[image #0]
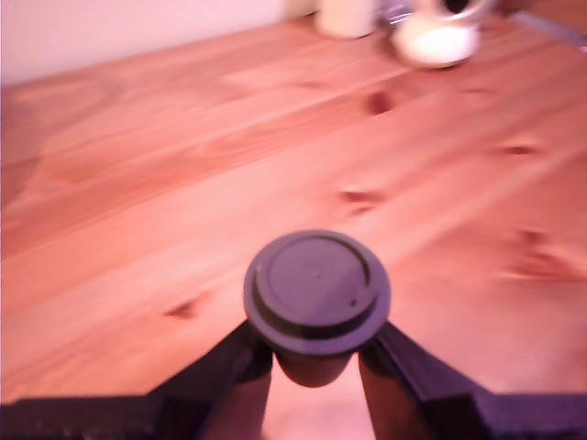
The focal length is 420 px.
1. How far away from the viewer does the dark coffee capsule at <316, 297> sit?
~8.7 centimeters
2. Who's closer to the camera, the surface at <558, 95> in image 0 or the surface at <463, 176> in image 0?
the surface at <463, 176> in image 0
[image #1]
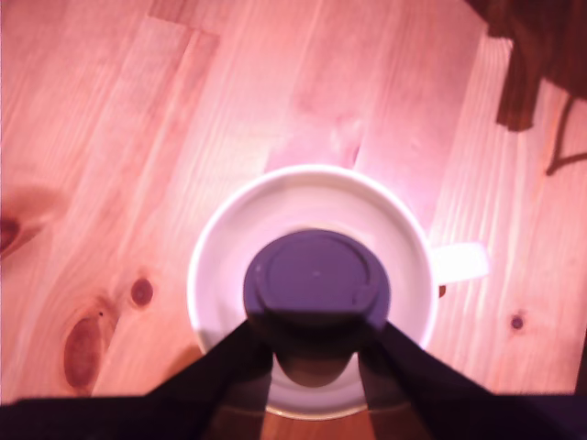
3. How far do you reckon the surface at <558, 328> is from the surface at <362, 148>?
~13.3 centimeters
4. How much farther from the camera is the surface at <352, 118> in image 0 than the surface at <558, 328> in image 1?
18.5 centimeters
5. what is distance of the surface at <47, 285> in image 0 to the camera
~25.2 centimeters
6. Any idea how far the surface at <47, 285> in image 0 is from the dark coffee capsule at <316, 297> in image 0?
~22.6 centimeters
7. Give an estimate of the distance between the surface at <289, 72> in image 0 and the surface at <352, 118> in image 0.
~10.5 centimeters
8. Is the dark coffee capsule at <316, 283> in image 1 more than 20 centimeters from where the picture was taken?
no
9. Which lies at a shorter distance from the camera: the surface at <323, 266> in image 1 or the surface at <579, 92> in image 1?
the surface at <323, 266> in image 1
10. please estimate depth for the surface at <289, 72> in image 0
~45.1 centimeters
